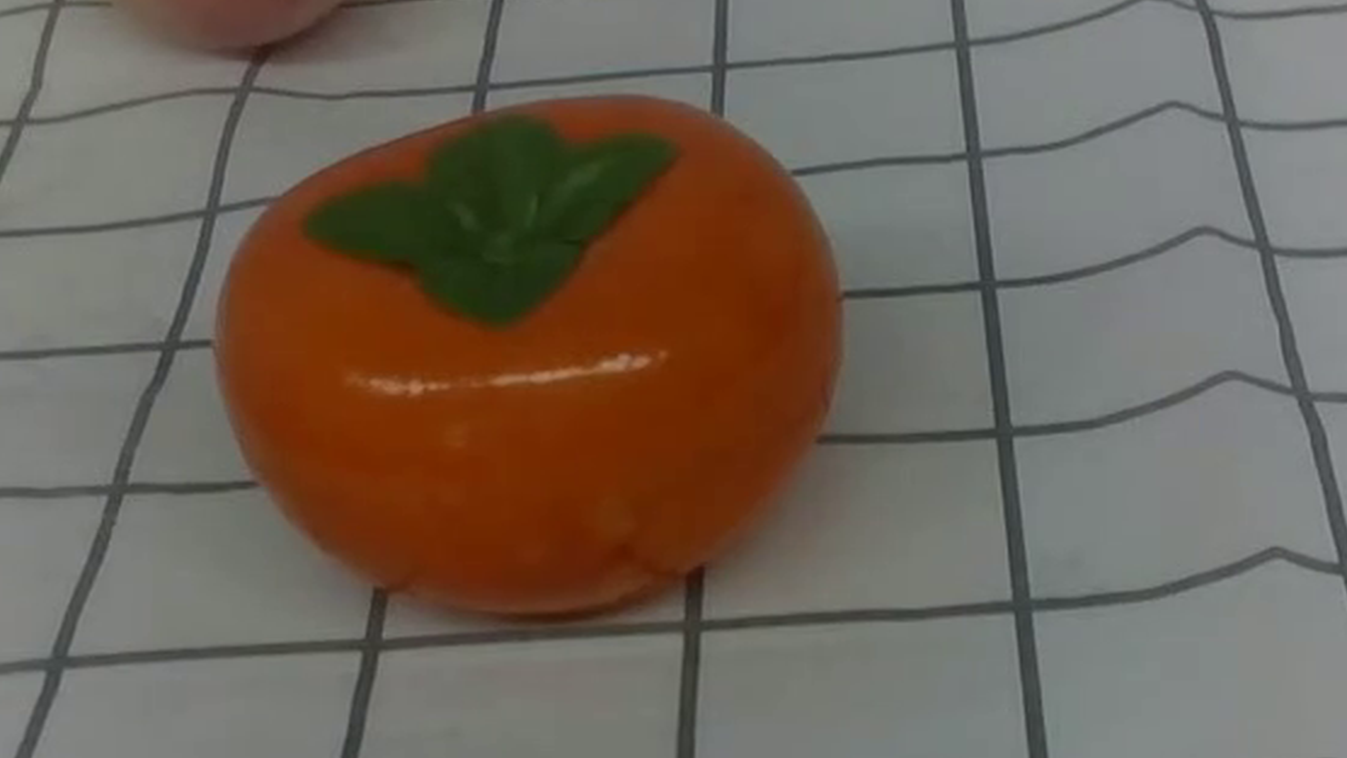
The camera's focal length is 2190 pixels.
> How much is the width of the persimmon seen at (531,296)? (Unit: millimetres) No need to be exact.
85mm
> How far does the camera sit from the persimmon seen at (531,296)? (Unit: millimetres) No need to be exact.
284mm
